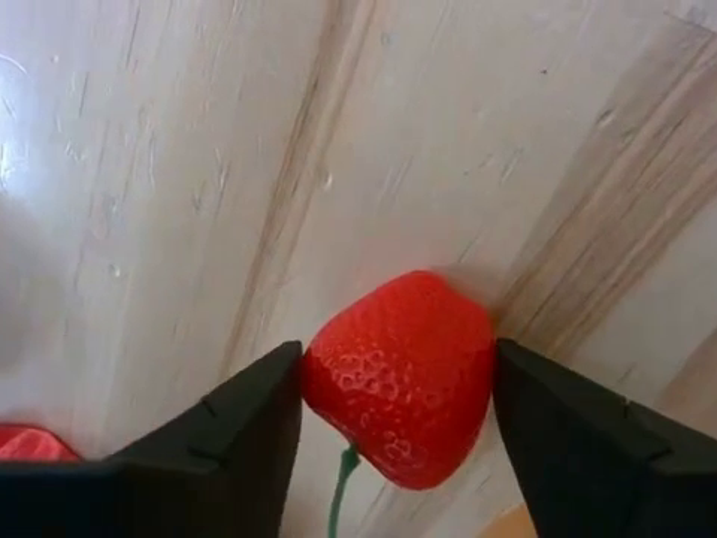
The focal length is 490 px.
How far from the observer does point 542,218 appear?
0.338ft

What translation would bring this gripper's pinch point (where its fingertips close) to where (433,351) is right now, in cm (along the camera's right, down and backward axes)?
(0.5, -0.4, 1.6)

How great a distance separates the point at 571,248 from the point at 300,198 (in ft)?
0.201

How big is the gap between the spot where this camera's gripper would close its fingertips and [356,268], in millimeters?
24

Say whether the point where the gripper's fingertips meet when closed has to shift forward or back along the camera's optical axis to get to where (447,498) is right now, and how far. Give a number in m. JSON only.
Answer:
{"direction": "forward", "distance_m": 0.027}

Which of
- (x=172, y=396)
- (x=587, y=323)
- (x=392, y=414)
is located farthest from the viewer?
(x=172, y=396)

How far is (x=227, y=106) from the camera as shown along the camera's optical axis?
0.110 metres

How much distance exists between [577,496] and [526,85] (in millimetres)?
74

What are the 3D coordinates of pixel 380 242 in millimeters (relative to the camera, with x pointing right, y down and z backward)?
(5, -6, -113)

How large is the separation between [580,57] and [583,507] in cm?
7.8

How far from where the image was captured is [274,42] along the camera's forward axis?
0.336 feet

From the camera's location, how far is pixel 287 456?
9.0 cm

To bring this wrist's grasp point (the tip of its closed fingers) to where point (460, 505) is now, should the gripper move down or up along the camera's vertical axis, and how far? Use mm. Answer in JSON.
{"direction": "down", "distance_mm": 47}

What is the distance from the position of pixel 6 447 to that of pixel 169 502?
155mm

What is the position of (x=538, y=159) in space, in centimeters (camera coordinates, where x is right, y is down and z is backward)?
(3.7, -2.2, -9.9)

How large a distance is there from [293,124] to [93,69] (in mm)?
51

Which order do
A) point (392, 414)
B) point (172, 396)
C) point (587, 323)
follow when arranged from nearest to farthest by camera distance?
point (392, 414) → point (587, 323) → point (172, 396)

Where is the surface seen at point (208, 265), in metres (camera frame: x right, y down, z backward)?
(-0.039, -0.001, -0.126)

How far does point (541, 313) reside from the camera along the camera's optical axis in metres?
0.111

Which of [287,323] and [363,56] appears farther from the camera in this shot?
[287,323]

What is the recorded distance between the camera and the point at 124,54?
4.35 inches

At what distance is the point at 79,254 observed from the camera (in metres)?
0.134

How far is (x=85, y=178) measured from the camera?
12.5cm

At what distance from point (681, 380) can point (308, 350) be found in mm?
85

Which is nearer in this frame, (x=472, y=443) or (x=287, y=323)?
(x=472, y=443)

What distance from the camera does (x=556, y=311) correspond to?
0.110 meters

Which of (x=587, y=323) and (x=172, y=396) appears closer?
(x=587, y=323)
